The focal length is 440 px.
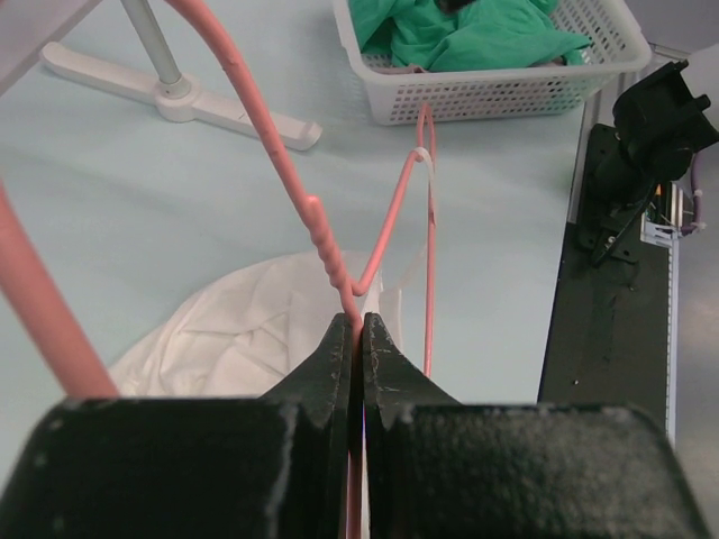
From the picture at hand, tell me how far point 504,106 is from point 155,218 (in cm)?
43.5

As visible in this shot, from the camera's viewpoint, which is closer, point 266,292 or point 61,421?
point 61,421

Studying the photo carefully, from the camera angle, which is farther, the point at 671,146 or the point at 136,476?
the point at 671,146

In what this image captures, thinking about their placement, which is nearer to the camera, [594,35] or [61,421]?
[61,421]

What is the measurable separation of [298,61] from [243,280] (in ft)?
1.105

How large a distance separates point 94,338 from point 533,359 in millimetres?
423

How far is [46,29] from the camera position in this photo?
1.971ft

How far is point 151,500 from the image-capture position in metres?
0.030

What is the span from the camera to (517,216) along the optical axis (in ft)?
1.670

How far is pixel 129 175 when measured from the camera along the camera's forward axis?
0.498 m

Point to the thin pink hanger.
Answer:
[388,230]

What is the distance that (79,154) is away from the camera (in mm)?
507

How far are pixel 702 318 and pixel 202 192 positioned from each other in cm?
56.2

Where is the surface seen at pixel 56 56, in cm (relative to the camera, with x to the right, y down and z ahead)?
(-38.5, -27.2, 54.6)

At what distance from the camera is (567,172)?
54.5 cm

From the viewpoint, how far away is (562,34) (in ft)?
1.676

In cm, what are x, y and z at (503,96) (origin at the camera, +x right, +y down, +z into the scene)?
(16.7, -21.1, 51.9)

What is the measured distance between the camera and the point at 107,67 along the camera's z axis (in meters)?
0.545
